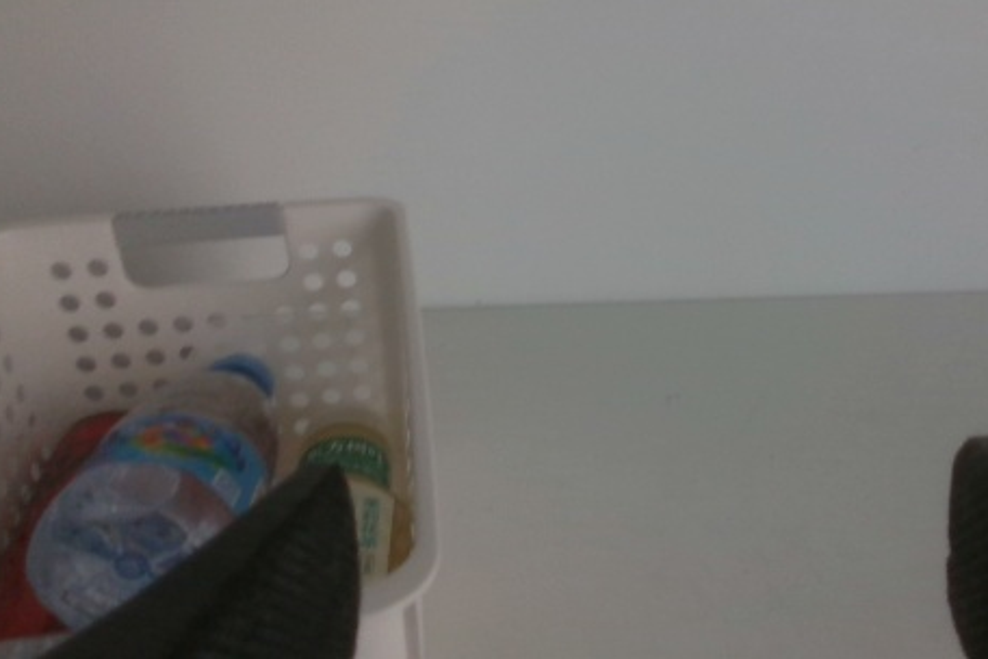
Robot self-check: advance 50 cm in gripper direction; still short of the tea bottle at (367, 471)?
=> no
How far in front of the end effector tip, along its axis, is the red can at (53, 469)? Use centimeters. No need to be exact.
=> ~28 cm
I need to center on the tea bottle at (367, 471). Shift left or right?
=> left
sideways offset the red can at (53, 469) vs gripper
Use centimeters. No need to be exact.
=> 26 cm left
